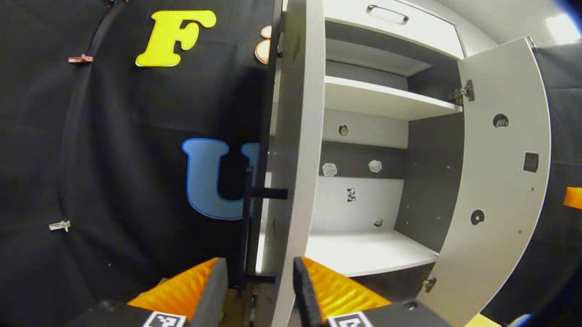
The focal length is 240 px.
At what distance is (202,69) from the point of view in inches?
11.91

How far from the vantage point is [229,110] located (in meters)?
0.32

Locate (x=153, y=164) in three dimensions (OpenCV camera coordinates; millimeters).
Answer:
(-214, 5, 316)

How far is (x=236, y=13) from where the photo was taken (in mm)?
288

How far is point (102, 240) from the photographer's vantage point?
1.044 ft

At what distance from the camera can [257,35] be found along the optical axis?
11.79 inches

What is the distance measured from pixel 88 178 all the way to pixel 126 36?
30.3cm

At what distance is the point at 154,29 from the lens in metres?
0.27

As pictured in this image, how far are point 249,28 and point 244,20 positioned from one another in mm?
20

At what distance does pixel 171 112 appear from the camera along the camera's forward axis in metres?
0.31

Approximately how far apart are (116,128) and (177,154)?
124mm

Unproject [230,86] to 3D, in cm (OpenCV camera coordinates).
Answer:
(-8.7, -12.8, 31.4)

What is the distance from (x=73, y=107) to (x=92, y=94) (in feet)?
0.18

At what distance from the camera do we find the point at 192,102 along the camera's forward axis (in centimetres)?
31.0

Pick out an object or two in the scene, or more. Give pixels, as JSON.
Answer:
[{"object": "white shoe cabinet", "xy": [368, 97]}]
